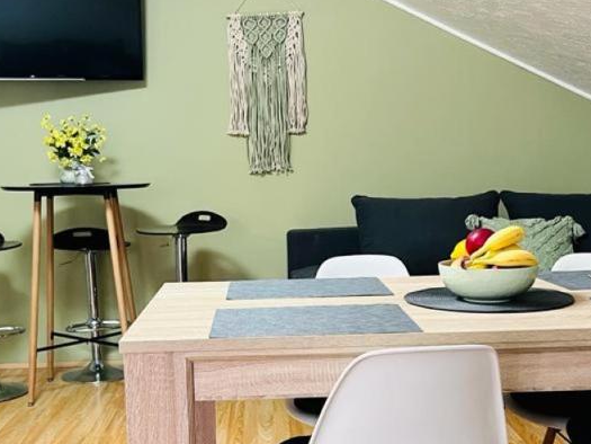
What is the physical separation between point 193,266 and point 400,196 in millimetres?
1254

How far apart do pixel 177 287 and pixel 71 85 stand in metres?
2.59

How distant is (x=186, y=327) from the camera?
178cm

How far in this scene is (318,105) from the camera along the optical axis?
4.70 meters

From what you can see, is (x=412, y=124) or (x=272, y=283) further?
(x=412, y=124)

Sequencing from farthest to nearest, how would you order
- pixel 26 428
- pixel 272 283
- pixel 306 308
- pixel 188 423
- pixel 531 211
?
pixel 531 211
pixel 26 428
pixel 272 283
pixel 306 308
pixel 188 423

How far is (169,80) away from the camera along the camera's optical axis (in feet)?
15.3

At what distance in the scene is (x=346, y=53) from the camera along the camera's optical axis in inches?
185

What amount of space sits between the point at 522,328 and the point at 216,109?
3.20 meters

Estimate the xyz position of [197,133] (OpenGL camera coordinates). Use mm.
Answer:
(-549, 489, -4676)

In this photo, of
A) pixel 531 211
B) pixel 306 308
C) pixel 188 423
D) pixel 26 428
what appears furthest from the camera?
pixel 531 211

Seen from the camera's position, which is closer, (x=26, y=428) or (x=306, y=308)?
(x=306, y=308)

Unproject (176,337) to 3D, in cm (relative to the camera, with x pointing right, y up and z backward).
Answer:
(-24, -24, -167)

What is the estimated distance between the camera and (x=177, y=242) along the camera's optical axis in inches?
168

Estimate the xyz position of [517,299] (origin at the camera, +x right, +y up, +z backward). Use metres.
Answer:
(0.55, -0.19, -2.04)

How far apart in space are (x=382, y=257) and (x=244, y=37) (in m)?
2.21

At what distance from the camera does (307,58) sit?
468 centimetres

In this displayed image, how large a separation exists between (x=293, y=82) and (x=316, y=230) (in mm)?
846

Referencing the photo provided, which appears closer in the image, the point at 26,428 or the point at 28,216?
the point at 26,428

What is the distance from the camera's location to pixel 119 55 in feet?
14.7

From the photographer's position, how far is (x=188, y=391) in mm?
1677

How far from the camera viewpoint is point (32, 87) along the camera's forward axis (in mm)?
4621

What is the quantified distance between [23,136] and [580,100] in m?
3.11
